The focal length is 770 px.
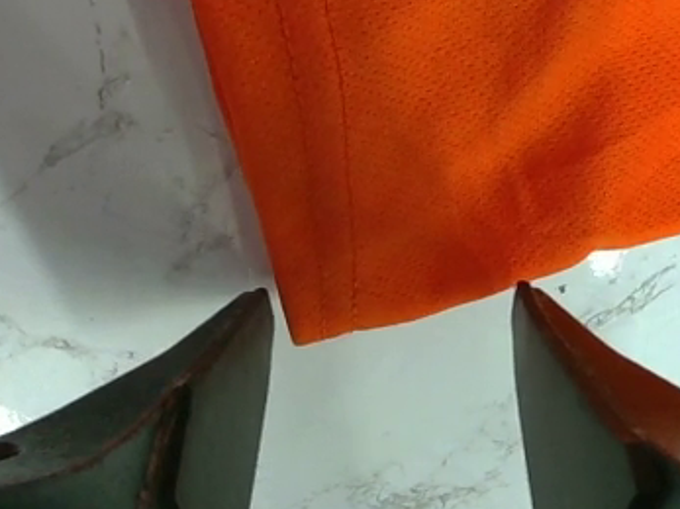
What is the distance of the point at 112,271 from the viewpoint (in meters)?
0.146

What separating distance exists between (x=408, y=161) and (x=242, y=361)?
0.044 m

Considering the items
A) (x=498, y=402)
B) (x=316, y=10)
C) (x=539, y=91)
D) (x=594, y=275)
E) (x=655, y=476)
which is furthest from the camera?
(x=498, y=402)

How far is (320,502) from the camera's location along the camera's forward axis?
0.235m

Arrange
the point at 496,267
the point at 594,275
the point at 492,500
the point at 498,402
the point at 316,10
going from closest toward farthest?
the point at 316,10, the point at 496,267, the point at 594,275, the point at 498,402, the point at 492,500

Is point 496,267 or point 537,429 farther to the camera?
point 496,267

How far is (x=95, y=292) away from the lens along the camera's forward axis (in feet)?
0.489

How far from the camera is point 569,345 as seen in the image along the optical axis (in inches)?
4.26

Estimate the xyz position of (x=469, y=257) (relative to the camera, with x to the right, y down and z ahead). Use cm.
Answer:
(2.6, 0.0, 15.1)

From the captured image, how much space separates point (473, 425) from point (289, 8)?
15.3 cm

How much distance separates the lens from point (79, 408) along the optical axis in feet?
0.301

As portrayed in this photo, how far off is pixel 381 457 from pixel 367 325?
0.268 ft

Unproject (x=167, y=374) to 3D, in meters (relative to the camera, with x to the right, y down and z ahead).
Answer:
(-0.022, 0.015, 0.101)

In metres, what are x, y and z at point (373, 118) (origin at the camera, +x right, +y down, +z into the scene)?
(0.006, -0.022, 0.124)

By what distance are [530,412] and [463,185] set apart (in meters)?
0.042

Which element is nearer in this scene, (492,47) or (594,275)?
(492,47)

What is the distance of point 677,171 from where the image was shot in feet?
0.495

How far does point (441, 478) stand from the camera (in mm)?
247

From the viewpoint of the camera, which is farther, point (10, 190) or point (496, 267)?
point (496, 267)

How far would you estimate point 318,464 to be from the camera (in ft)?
0.718

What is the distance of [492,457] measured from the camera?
24.6 cm

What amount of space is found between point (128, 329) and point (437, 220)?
0.066 metres
